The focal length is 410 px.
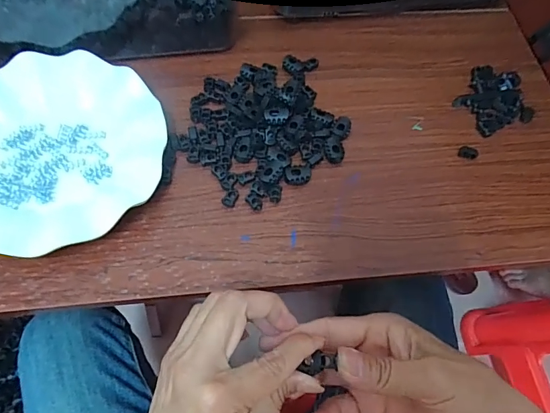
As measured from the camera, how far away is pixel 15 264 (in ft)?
0.966

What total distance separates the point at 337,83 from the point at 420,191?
130mm

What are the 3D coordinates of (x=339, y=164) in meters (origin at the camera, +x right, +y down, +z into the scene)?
(0.056, -0.036, 0.359)

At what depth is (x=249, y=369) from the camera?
22.0 centimetres

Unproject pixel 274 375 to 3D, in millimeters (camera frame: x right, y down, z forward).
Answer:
(-1, 94, 225)

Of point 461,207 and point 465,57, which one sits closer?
point 461,207

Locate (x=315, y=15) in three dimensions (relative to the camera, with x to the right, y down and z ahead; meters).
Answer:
(0.042, -0.199, 0.427)

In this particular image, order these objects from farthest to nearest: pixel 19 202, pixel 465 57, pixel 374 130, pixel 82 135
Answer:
pixel 465 57, pixel 374 130, pixel 82 135, pixel 19 202

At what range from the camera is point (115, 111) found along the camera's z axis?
34.5 centimetres

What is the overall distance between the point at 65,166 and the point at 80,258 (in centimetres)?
8.0

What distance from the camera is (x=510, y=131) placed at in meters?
0.384

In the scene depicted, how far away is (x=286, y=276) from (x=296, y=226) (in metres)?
0.041

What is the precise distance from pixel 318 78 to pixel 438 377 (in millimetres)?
277

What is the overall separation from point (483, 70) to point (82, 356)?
49.0 centimetres

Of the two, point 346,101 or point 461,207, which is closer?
point 461,207

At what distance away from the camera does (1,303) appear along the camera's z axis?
28.4 cm

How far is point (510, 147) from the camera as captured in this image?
0.378m

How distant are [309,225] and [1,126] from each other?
27.3 centimetres

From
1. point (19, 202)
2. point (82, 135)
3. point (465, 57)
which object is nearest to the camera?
point (19, 202)

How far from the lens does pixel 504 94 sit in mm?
398

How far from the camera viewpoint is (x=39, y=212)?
0.304m

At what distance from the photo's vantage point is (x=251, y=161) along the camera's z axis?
348mm
